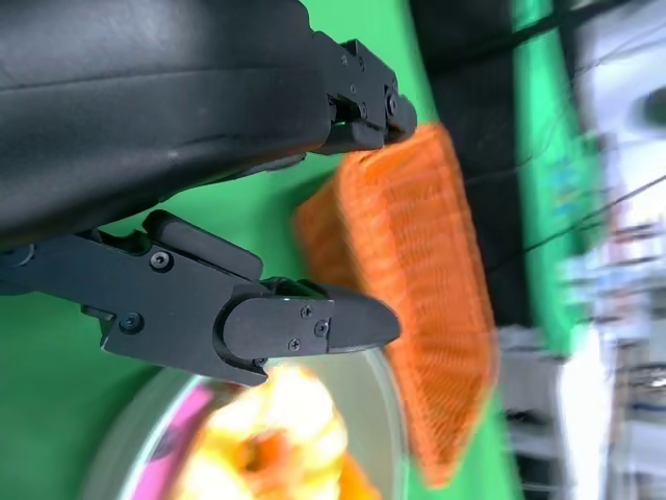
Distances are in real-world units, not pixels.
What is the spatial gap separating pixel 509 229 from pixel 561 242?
125 millimetres

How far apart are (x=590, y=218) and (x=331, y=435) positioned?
1.119 meters

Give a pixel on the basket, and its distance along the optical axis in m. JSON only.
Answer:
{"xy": [437, 311], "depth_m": 0.463}

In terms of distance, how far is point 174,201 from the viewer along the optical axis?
0.269m

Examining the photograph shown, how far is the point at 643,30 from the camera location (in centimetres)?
140.1

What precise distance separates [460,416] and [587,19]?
2.162 feet

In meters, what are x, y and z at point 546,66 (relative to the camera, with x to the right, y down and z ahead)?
(0.433, -0.388, 0.843)

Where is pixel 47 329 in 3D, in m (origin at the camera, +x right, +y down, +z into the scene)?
(-0.152, 0.041, 0.208)

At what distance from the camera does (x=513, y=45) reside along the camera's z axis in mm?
708

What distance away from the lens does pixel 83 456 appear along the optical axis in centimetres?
21.4

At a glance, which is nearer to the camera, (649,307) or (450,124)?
(450,124)

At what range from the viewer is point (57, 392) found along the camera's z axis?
20.9cm

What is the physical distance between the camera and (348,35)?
0.441 metres

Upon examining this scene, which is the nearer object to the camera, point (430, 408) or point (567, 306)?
point (430, 408)

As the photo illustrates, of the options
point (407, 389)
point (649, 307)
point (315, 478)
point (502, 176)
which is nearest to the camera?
point (315, 478)

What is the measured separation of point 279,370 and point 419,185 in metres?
0.280

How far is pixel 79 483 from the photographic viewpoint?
21.2cm

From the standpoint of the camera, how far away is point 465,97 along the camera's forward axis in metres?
0.792
